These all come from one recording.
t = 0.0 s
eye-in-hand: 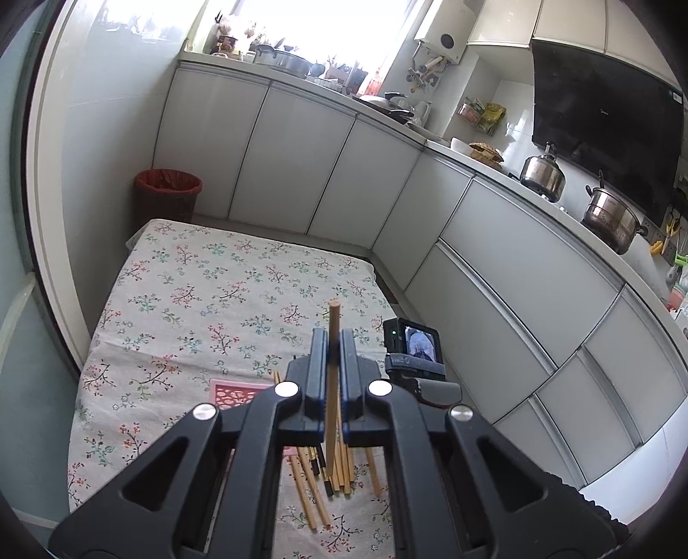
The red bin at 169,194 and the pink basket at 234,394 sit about 26.9 in from each other.
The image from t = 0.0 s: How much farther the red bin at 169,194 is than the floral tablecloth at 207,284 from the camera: 9.9 in.
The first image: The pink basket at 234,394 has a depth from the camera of 12.3 in.
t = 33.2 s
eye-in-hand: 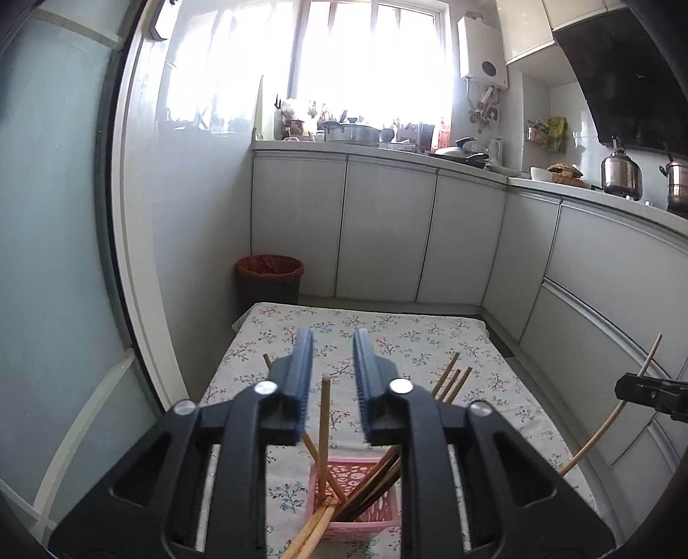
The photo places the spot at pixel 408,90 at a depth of 55.9 in.
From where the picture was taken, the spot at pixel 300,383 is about 3.2 in away.
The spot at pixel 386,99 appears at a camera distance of 57.2 in.
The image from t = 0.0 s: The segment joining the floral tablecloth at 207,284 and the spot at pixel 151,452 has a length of 17.5 in.
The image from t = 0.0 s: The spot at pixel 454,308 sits 37.2 in from the camera.
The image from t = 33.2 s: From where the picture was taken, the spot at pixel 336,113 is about 58.8 in away.
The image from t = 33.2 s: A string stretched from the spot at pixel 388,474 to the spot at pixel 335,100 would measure 71.7 in.
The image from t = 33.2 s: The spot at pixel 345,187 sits 41.8 in from the camera.
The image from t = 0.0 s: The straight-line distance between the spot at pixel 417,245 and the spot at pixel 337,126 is 25.3 in.
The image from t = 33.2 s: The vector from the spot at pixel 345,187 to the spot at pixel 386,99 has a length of 36.4 in.
